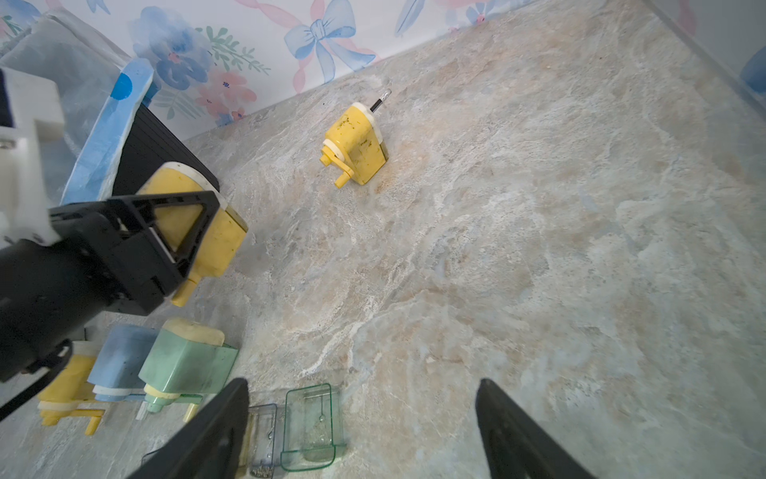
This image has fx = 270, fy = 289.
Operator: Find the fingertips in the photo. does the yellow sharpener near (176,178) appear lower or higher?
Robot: higher
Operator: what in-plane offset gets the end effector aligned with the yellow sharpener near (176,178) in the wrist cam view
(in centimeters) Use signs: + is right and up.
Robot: [-15.9, +3.1]
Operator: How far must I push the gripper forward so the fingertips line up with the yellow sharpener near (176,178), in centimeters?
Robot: 15.7
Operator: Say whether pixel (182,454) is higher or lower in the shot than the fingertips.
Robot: lower
